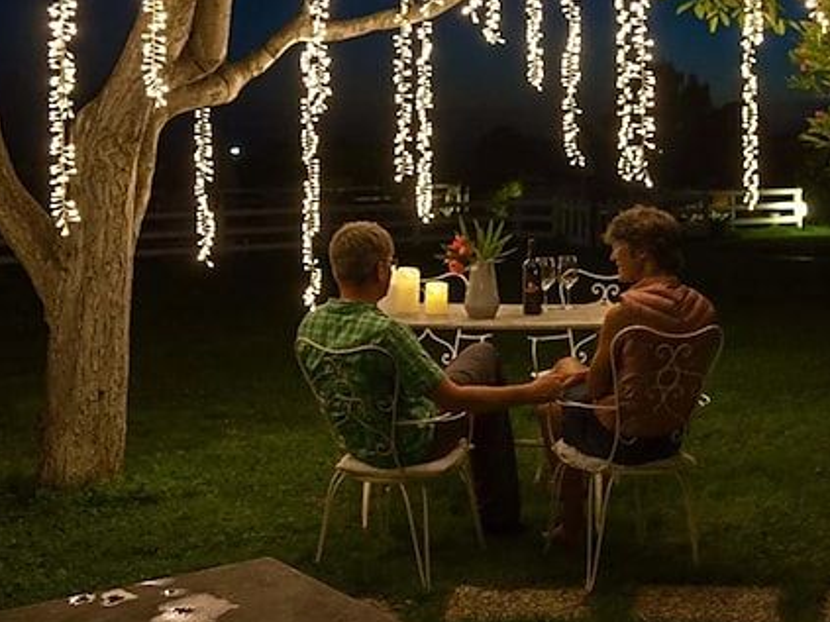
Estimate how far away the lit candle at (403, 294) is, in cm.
558.2
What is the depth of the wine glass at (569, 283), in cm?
560.9
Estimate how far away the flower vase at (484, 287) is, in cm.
538.7
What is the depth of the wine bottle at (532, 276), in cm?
550.6
